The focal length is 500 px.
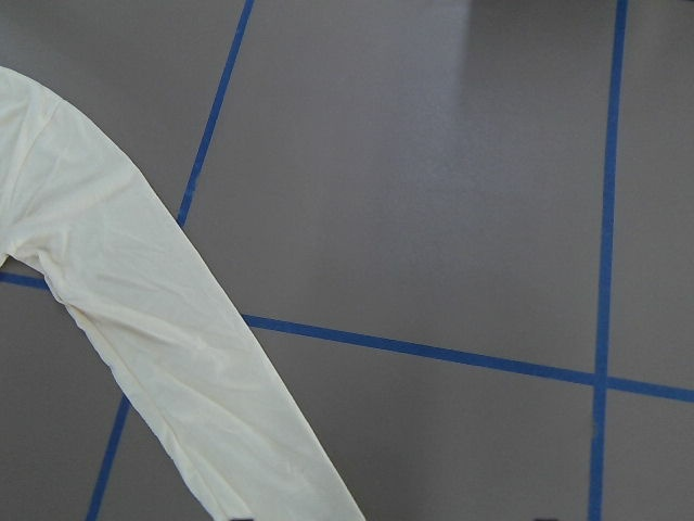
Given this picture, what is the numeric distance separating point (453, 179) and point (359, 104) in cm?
12.8

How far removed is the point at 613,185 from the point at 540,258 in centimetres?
10.0

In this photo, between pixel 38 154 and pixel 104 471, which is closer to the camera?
pixel 104 471

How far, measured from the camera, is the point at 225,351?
17.85 inches

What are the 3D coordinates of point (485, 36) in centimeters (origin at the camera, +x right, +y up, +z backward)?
(14.4, 23.3, -52.6)

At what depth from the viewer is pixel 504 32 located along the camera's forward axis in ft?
1.723

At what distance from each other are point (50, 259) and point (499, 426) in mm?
453

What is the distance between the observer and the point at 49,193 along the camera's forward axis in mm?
525

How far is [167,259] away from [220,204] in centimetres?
7.4

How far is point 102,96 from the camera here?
55.6 centimetres

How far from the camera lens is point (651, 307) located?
426 mm

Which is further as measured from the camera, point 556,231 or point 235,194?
point 235,194

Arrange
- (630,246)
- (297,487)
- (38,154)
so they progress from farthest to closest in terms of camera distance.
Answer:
(38,154), (630,246), (297,487)

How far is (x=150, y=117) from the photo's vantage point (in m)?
0.541

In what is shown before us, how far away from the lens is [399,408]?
423mm

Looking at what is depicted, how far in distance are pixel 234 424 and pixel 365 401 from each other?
0.379 ft

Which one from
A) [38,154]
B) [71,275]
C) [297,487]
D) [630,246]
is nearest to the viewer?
[297,487]

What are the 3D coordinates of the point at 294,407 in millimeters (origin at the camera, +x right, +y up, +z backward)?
(-46, -128, -432)

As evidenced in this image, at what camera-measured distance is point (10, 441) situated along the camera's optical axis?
451 mm

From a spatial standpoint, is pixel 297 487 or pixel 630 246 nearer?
pixel 297 487

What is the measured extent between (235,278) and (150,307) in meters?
0.085

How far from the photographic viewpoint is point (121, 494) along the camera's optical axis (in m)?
0.426

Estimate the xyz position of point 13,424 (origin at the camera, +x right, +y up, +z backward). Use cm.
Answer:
(-30.5, -15.1, -45.5)
